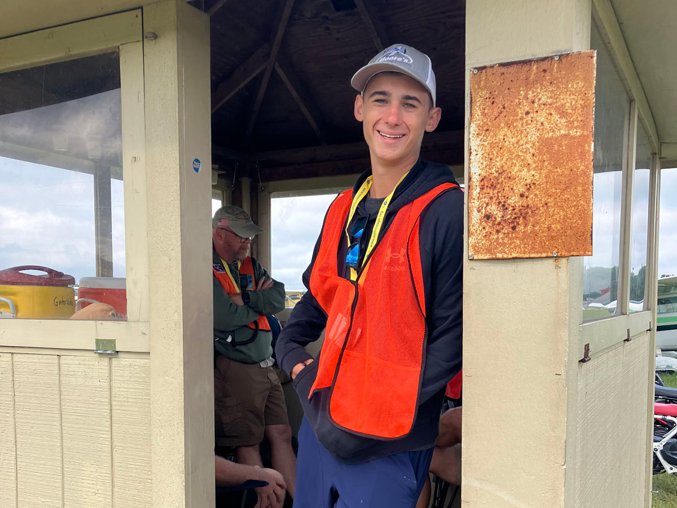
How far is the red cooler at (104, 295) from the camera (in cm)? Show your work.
Edge pixels: (77, 296), (126, 296)
Physical size ~ 19.5 cm
Size in the image = 126 - 77 = 49 px
Focal length ~ 510 px
Depth = focal length * physical size / size in the image = 510 * 19.5 / 49 = 203.0 cm
